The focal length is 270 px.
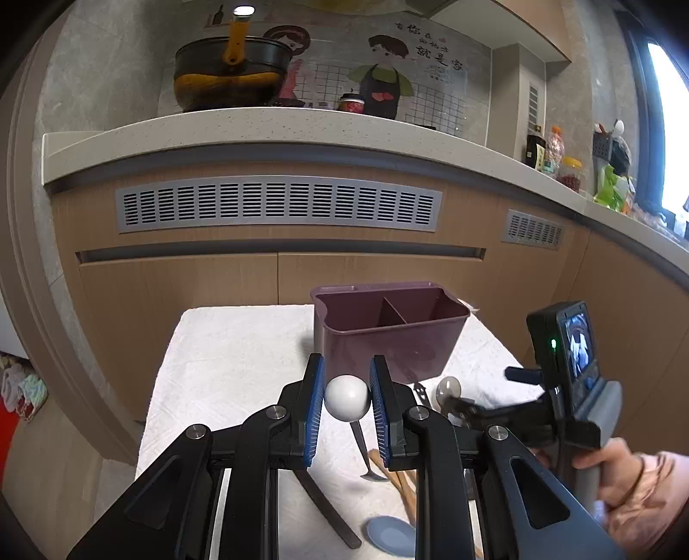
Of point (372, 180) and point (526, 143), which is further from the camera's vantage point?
point (526, 143)

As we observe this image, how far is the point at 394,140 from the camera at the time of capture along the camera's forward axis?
36.4 centimetres

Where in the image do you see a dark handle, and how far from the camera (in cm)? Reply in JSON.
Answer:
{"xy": [327, 508], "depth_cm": 17.9}

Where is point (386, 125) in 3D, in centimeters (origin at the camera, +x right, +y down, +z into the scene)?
(6.3, -25.6, 34.9)

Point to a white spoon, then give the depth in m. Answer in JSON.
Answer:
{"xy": [348, 397], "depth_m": 0.103}

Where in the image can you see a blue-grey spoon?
[390, 534]

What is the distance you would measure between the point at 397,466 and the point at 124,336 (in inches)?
24.39

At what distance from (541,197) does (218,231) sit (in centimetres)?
72.1

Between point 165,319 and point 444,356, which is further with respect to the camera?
point 165,319

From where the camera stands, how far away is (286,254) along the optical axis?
17.54 inches

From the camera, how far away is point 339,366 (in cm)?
28.2

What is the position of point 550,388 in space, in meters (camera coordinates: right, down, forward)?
(0.156, 0.074, 0.146)

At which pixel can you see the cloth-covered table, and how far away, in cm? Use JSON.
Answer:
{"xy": [224, 358], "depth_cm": 33.3}

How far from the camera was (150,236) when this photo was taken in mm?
360

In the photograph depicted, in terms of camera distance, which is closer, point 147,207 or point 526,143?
point 147,207

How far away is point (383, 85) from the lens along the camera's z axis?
779mm

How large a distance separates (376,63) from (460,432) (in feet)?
3.691

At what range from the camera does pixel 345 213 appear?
42.9 centimetres

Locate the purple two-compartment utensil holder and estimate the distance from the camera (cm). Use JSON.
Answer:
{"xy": [390, 328], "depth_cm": 26.9}

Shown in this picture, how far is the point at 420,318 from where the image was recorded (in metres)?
0.378

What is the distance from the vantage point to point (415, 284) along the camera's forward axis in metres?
0.362

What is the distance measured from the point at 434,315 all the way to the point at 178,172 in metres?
0.457
